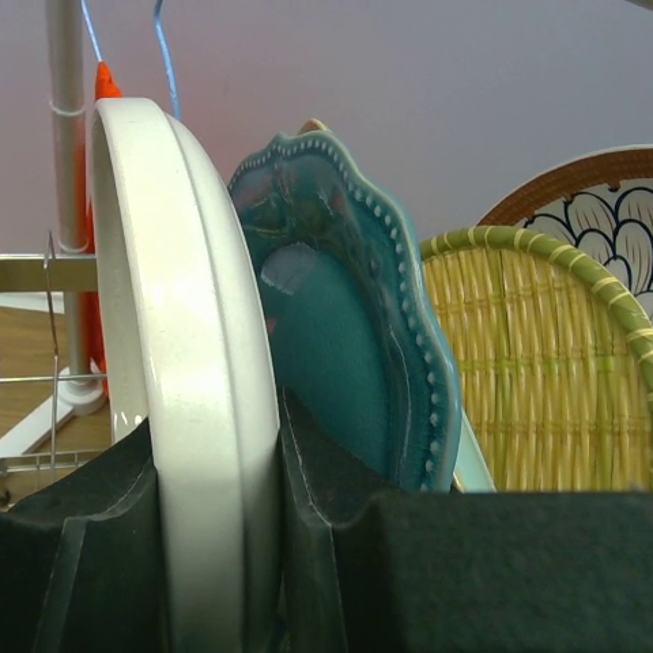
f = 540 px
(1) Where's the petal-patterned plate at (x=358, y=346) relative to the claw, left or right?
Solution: right
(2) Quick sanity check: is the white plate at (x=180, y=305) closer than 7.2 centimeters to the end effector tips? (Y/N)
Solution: Y.
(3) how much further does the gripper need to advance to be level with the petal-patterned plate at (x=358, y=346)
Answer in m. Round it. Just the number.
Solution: 0.01
